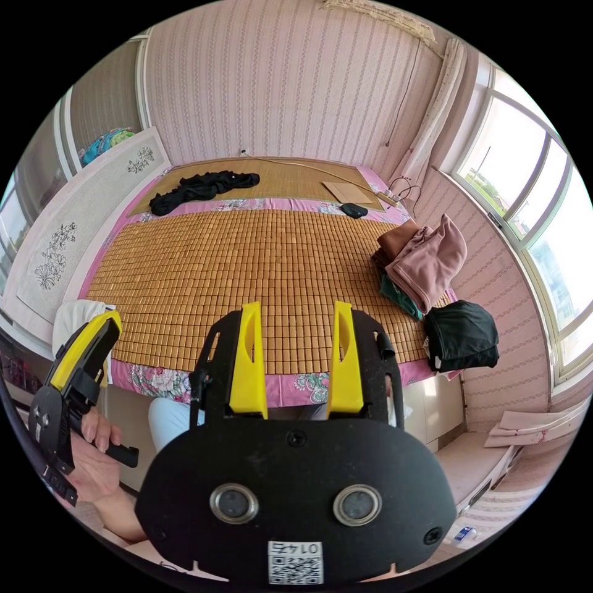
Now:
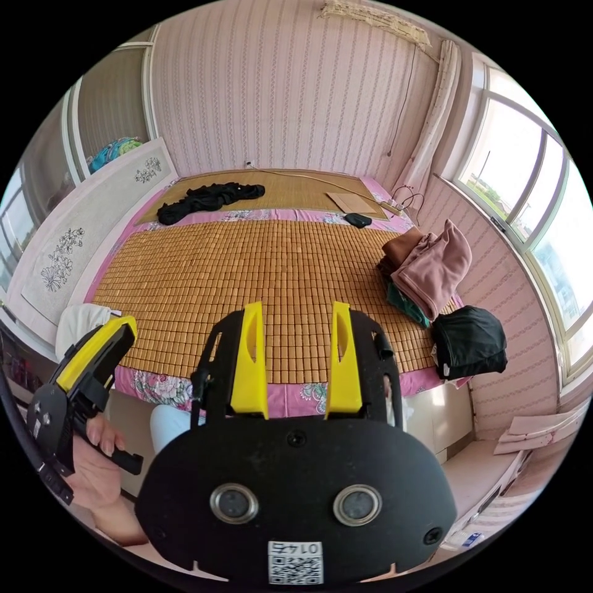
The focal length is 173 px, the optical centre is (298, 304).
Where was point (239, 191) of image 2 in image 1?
[234, 180]
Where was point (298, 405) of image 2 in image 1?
[292, 395]
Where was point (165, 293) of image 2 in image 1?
[159, 285]
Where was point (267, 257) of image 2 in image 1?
[261, 248]
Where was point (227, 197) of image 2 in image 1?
[221, 186]
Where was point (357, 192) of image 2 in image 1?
[353, 182]
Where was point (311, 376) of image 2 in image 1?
[304, 366]
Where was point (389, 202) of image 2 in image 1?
[386, 192]
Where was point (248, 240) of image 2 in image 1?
[242, 230]
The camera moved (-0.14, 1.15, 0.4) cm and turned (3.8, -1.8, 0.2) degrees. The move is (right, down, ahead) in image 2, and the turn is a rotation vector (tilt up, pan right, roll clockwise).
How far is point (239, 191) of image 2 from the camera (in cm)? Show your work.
Match in image 1: (234, 180)
Lens distortion: too large to triangulate
Depth ≈ 116.5 cm
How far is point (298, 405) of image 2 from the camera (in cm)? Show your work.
Match in image 1: (292, 395)
Lens distortion: too large to triangulate
Depth ≈ 52.4 cm
